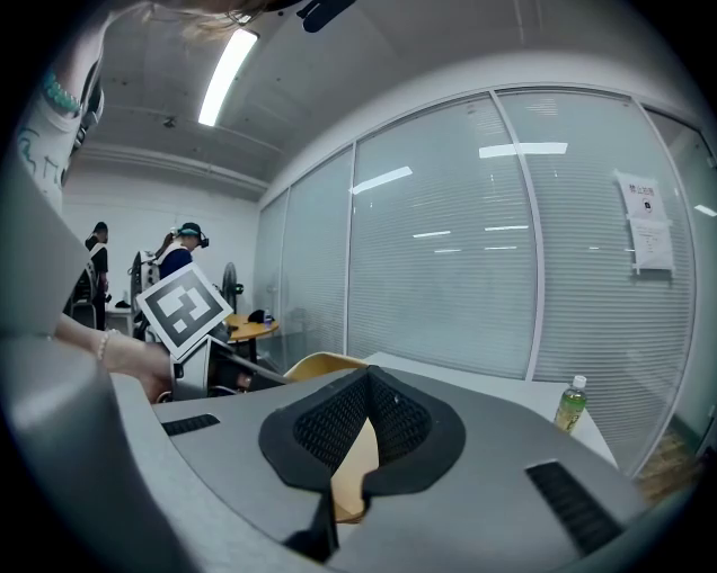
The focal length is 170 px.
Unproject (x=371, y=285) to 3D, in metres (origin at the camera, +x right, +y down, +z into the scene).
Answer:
(0.082, -0.007, 1.070)

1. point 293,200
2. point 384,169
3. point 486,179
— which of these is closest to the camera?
point 486,179

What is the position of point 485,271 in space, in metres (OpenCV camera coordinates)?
(0.572, -0.066, 0.658)

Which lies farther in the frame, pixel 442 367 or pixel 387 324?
pixel 387 324

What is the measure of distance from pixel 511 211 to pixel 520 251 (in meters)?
0.193

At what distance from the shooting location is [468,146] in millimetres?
663

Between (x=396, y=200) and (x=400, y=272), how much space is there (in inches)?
17.72

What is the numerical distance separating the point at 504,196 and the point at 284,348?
230.2 centimetres

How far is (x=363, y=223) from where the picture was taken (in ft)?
3.688

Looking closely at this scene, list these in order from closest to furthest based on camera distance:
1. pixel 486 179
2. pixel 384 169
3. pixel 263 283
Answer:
1. pixel 486 179
2. pixel 384 169
3. pixel 263 283

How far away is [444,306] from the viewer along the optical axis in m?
0.779

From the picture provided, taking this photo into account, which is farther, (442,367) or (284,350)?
(284,350)

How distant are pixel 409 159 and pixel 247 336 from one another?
166.6cm

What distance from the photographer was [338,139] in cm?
133.3

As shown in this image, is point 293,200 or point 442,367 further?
point 293,200

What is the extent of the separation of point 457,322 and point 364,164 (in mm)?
1250

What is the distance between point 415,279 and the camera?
884 millimetres

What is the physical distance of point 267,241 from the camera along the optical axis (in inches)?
87.72

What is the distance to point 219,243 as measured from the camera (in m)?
2.247

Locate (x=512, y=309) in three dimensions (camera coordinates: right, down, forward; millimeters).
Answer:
(661, 99, 575)

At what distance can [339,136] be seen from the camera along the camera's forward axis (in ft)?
4.341

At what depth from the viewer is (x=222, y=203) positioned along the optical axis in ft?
7.384

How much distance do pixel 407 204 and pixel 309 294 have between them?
1.080 metres
